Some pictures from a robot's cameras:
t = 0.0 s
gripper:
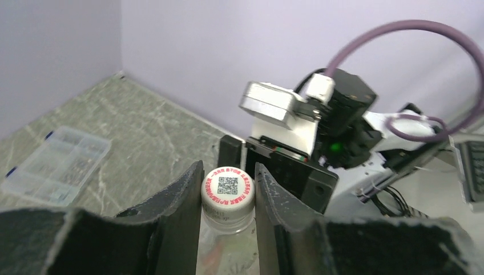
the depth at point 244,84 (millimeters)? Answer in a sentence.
Measured from the camera, point 244,84 is 799 mm away.
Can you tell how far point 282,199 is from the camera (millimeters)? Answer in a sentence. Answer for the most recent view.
Point 282,199 sits 90 mm from the camera.
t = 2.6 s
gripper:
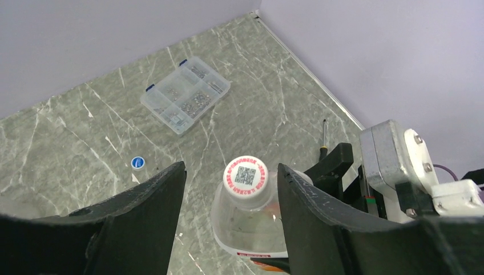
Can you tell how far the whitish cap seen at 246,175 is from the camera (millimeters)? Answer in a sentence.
The z-distance from the camera to the whitish cap seen at 246,175 is 156 mm.
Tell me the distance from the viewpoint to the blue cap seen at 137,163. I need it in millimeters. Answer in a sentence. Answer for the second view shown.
The camera sees the blue cap seen at 137,163 at a depth of 563 mm.
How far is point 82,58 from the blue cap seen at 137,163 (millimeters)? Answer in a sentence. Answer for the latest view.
distance from point 82,58 to the blue cap seen at 137,163 is roughly 275 mm
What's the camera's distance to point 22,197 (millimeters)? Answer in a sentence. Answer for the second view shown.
In camera coordinates, point 22,197 has a depth of 495 mm.
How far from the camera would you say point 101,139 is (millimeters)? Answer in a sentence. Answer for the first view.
The estimated depth of point 101,139 from the camera is 668 mm.
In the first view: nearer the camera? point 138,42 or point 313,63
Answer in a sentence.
Of the two, point 138,42 and point 313,63, the one nearest the camera is point 313,63.
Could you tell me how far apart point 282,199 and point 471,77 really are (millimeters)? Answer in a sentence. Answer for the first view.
Point 282,199 and point 471,77 are 771 mm apart.
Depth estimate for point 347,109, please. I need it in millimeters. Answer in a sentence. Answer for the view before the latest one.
Point 347,109 appears at a camera distance of 251 mm.
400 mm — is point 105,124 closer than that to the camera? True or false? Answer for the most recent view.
False
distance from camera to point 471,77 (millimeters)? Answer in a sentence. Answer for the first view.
The range from the camera to point 471,77 is 601 mm.
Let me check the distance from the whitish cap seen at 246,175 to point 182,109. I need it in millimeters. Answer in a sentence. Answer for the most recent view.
From the whitish cap seen at 246,175 to point 182,109 it is 509 mm.
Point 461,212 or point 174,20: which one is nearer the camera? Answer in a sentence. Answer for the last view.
Between point 461,212 and point 174,20, the one that comes first in depth is point 461,212.
